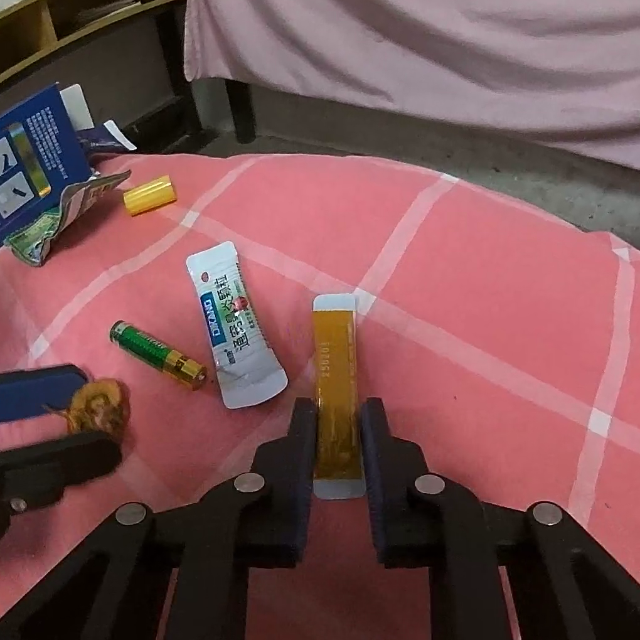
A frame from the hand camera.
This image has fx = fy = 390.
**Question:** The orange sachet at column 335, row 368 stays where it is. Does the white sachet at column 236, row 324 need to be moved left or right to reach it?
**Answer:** right

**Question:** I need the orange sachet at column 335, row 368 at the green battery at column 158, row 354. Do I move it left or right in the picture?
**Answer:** left

